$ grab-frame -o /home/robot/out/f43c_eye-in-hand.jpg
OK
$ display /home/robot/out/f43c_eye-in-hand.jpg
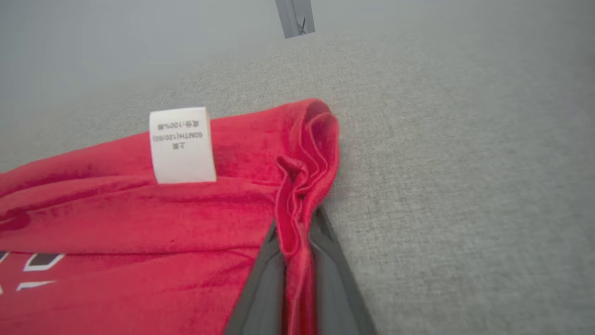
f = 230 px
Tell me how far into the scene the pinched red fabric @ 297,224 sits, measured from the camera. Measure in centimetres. Approx. 8.2 centimeters.
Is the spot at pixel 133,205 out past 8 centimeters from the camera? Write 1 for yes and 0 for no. 1
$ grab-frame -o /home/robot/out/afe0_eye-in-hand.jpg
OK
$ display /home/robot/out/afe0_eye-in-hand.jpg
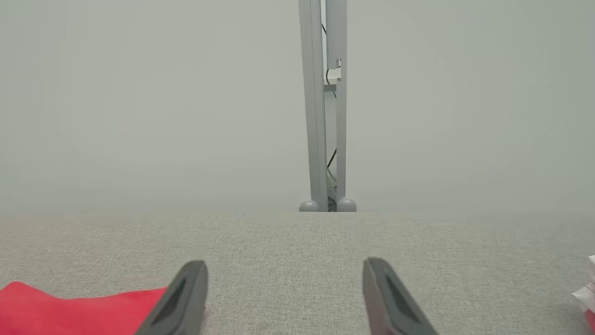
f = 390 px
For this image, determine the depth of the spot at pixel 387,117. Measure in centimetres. Approx. 73.2 centimeters.
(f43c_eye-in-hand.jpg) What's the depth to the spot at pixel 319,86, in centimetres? Approx. 15.6 centimeters.
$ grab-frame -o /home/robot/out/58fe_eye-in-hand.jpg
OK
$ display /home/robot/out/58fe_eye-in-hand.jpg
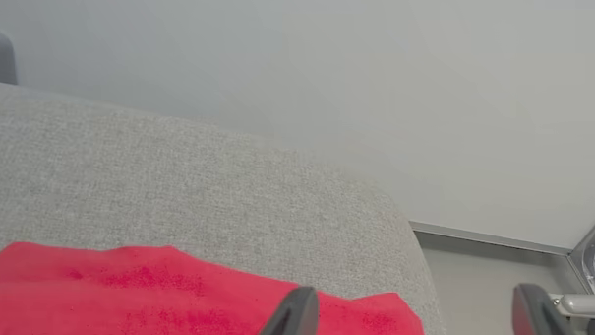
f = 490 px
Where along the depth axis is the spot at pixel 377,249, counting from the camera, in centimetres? Approx. 30.7 centimeters.
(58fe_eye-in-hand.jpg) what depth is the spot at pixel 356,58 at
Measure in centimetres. Approx. 63.5 centimeters.
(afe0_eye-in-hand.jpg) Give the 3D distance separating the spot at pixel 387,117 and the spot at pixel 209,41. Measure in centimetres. Approx. 34.1 centimeters.
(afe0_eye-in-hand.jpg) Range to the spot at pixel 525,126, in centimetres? Approx. 70.8 centimeters.
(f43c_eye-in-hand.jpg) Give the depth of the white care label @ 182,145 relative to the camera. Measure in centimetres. Approx. 10.0 centimeters.
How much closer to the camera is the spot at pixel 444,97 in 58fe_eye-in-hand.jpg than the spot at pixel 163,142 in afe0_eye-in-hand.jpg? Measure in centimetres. 11.2 centimeters.
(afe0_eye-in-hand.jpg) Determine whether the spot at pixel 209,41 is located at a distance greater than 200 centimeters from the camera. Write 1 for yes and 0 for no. 0
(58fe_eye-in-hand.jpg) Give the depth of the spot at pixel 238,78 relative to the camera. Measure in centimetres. Approx. 64.9 centimeters.
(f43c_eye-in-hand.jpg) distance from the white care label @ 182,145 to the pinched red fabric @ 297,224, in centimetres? Approx. 6.2 centimeters.
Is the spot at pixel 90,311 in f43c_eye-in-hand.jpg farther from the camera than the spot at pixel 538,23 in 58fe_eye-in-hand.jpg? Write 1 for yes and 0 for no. 0
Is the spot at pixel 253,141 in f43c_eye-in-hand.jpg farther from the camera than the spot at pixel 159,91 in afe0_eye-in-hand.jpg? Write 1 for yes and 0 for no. 0
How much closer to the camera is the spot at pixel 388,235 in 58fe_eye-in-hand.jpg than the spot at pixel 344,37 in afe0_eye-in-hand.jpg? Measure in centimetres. 37.2 centimeters.
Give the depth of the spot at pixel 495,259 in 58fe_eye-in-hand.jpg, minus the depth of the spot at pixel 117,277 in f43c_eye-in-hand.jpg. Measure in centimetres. 78.8 centimeters.
